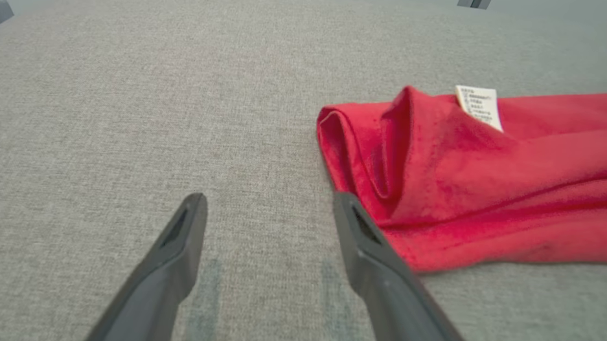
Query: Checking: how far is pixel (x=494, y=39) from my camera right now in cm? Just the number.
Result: 29.2
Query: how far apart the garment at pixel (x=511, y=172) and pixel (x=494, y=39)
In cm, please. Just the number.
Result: 20.3
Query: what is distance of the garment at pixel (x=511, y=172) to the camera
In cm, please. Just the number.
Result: 14.5
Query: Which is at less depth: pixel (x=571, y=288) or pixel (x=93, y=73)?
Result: pixel (x=571, y=288)
